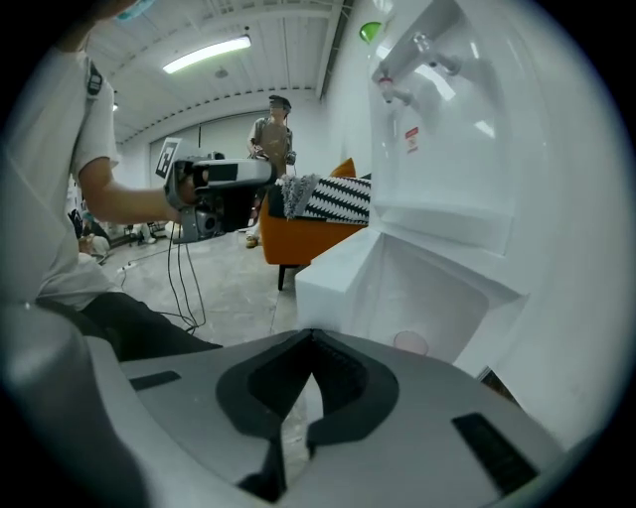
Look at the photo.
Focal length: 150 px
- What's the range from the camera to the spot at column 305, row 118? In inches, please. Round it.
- 91 inches, roughly.
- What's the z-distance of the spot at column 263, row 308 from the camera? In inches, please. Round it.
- I'd say 26 inches.
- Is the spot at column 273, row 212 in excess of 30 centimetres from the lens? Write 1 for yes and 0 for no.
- 1
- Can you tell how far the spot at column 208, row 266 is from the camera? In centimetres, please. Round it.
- 108 centimetres, roughly.
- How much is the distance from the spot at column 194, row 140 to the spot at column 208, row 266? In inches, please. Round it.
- approx 144 inches
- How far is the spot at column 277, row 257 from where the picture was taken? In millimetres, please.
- The depth is 723 millimetres.
